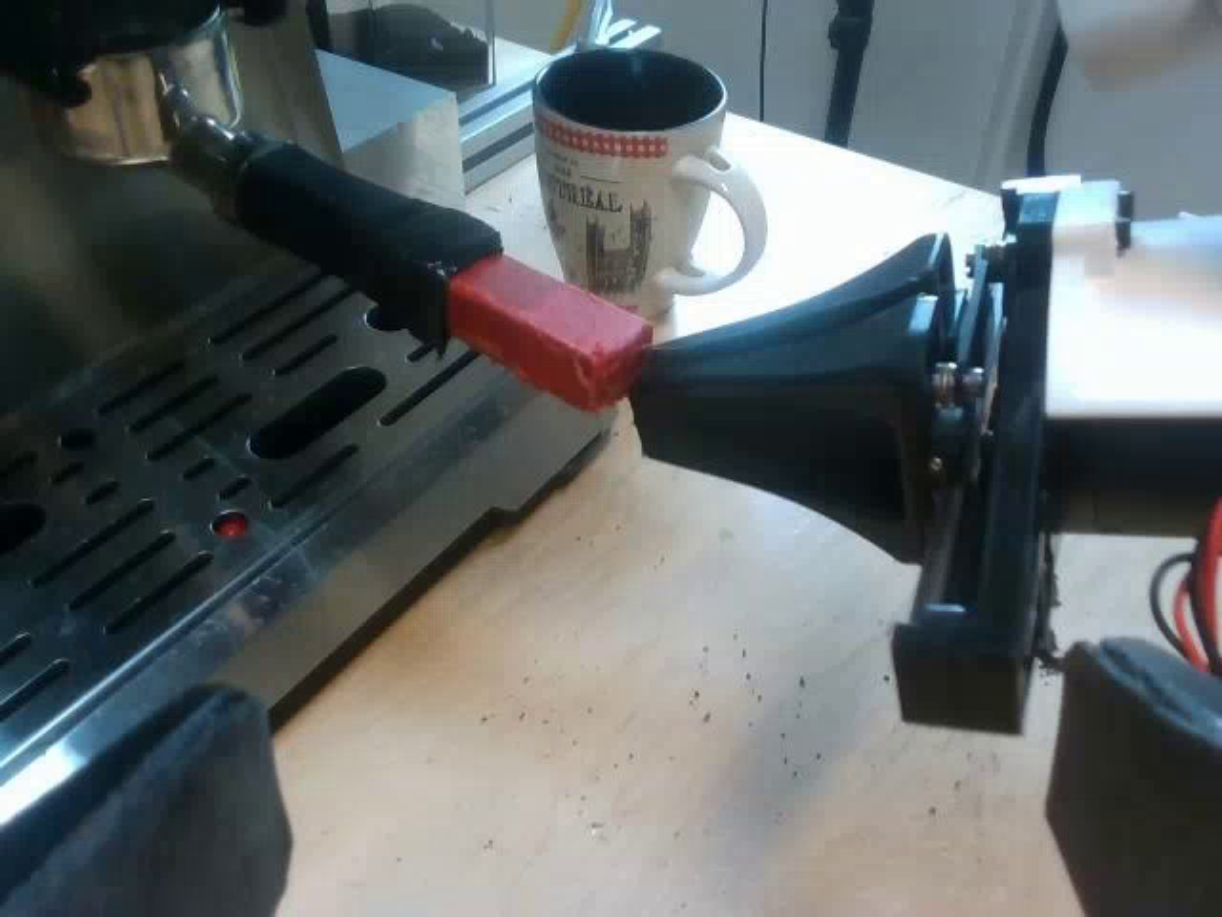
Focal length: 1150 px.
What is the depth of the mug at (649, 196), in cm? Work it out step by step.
Physical span ≈ 11.0 cm
Edges: (601, 51), (681, 292)
Span in the image = √((681 − 601)² + (292 − 51)²) = 254 px
Depth = focal length × physical span ÷ span in the image = 1150 × 11.0 ÷ 254 = 49.8 cm
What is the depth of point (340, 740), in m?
0.36
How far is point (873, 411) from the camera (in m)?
0.22
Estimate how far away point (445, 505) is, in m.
0.39
